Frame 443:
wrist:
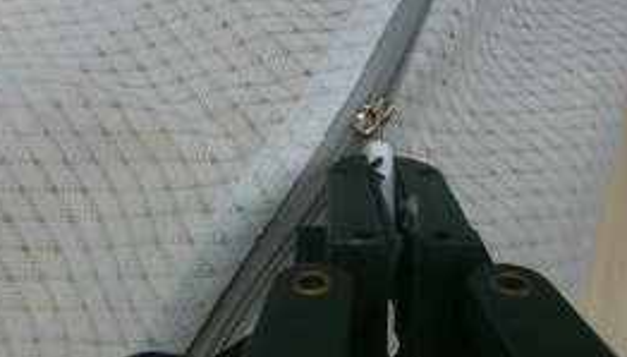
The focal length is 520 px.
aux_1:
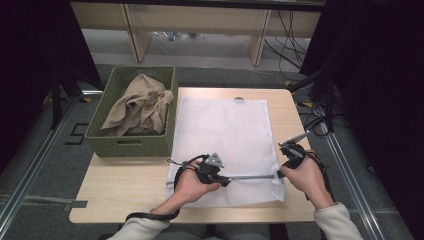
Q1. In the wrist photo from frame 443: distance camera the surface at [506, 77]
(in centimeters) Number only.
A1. 17.7

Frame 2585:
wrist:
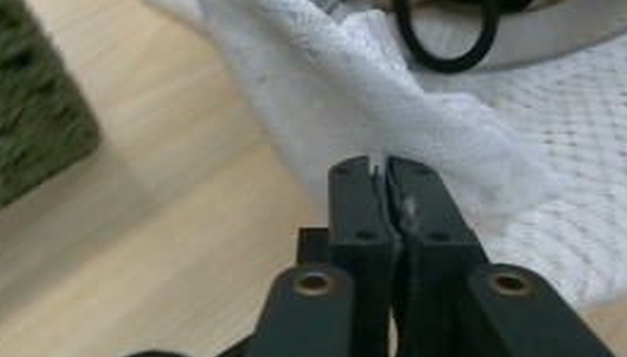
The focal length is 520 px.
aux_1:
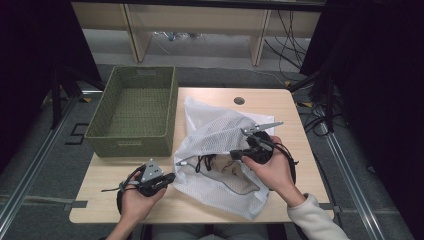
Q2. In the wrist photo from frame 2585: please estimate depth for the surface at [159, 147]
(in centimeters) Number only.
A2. 18.1

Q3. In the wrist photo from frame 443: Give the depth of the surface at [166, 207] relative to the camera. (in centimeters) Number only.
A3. 13.5

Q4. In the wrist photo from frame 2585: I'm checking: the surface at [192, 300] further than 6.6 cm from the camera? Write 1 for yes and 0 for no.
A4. 1

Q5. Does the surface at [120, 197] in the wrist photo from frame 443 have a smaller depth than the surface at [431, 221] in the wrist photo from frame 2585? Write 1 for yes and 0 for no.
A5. 0

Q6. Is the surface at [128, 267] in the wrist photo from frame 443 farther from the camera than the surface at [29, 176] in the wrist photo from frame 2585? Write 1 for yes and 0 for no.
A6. 0

